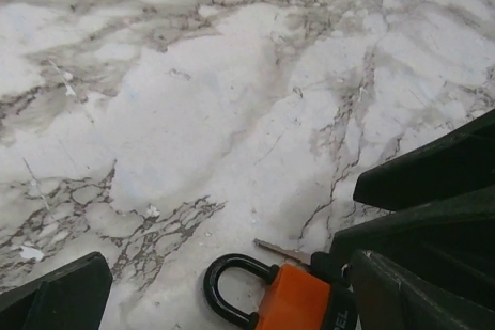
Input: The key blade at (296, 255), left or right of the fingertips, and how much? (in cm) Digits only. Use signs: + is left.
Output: -3.2
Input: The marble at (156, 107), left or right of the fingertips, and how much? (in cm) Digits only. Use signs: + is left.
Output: +4.2
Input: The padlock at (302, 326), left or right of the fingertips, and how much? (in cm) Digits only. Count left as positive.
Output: -3.0
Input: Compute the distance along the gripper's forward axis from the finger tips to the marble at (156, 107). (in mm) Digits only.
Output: 106
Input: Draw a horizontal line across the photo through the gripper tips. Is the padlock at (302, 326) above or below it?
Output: below
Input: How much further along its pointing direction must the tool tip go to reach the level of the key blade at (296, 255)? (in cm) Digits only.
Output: 4.1
